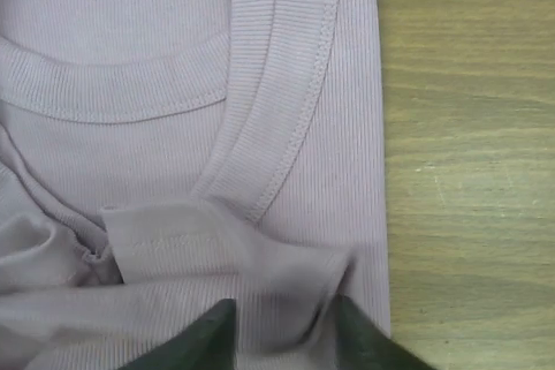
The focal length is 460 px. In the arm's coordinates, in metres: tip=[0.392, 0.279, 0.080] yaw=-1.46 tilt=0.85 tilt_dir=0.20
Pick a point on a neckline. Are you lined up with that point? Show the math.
Neckline: at (283, 10)
Spot straight below the gripper: (293, 298)
Offset right in the picture ~ -0.004 m
Offset up in the picture ~ 0.114 m
Picture right, in the arm's axes = (cos(yaw), sin(yaw)) = (cos(-1.46), sin(-1.46)) = (0.111, -0.994)
Picture up, in the arm's axes = (-sin(yaw), cos(yaw)) = (0.994, 0.111)
Move = offset right * picture right + offset up * picture up = -0.004 * (0.111, -0.994) + 0.114 * (0.994, 0.111) = (0.113, 0.017) m
New position = tip + move = (0.392, 0.279) + (0.113, 0.017) = (0.505, 0.296) m
Length of the move = sqrt(0.113**2 + 0.017**2) = 0.114 m
Lined up (within 0.02 m)? 0.114 >= 0.02, so no
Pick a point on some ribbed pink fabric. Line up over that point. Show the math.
Ribbed pink fabric: at (156, 142)
Spot straight below the gripper: (293, 298)
Offset right in the picture ~ -0.059 m
Offset up in the picture ~ 0.065 m
Picture right, in the arm's axes = (cos(yaw), sin(yaw)) = (cos(-1.46), sin(-1.46)) = (0.111, -0.994)
Picture up, in the arm's axes = (-sin(yaw), cos(yaw)) = (0.994, 0.111)
Move = offset right * picture right + offset up * picture up = -0.059 * (0.111, -0.994) + 0.065 * (0.994, 0.111) = (0.058, 0.066) m
New position = tip + move = (0.392, 0.279) + (0.058, 0.066) = (0.450, 0.345) m
Length of the move = sqrt(0.058**2 + 0.066**2) = 0.088 m
Lined up before the move (within 0.02 m)? 0.088 >= 0.02, so no
